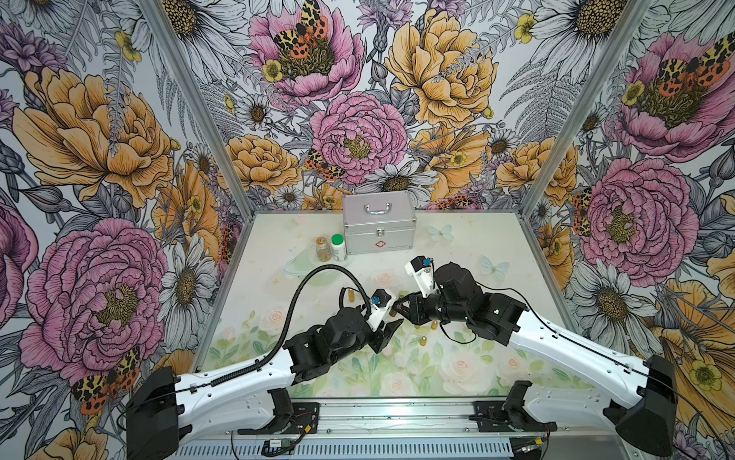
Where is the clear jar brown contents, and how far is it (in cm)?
(323, 251), 105.5 cm
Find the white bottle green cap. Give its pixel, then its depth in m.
(338, 240), 1.017 m
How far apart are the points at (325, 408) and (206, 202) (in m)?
0.747
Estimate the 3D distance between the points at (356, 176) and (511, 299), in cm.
77.0
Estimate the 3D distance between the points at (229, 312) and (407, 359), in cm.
59.0
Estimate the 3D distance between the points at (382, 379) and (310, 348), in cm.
34.4
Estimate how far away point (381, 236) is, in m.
1.031
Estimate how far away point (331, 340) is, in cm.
54.8
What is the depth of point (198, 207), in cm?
92.8
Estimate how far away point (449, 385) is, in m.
0.809
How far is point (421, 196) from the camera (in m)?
1.224
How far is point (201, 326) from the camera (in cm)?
95.0
